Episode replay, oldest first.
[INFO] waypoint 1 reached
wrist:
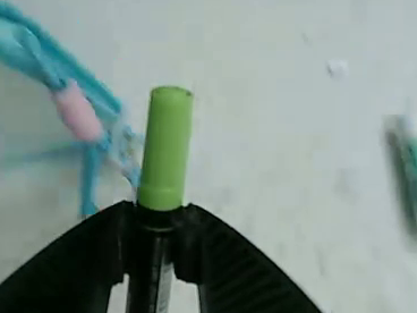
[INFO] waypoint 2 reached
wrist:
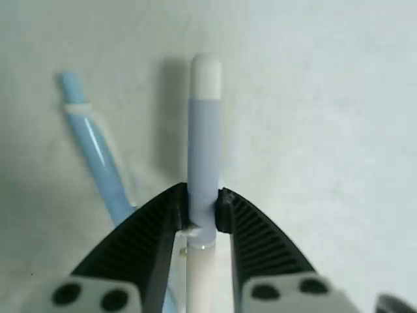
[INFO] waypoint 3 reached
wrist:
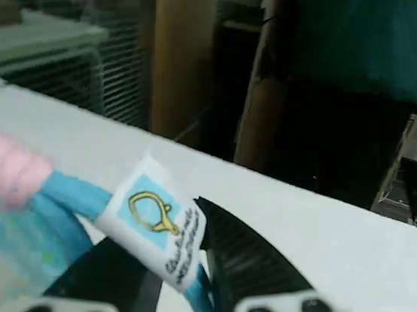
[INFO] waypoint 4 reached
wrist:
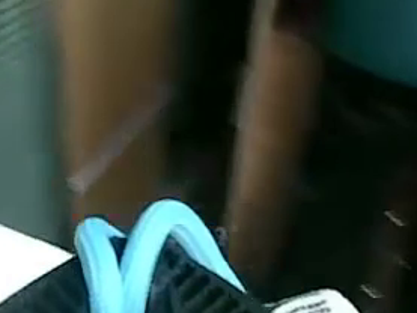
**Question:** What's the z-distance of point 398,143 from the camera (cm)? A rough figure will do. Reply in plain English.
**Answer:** That's 104cm.

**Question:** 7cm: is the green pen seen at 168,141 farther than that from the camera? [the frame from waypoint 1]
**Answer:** Yes.

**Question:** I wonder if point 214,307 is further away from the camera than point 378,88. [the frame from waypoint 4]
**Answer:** No.

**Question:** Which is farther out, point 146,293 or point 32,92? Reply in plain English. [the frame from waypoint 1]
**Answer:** point 32,92

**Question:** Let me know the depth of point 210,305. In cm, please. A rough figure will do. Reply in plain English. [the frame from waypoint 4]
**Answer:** 11cm.

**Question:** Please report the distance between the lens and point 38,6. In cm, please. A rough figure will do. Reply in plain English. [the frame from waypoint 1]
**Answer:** The camera is 45cm from point 38,6.

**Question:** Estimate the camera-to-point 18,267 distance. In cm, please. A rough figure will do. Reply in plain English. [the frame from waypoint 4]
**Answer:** Somewhere near 53cm.

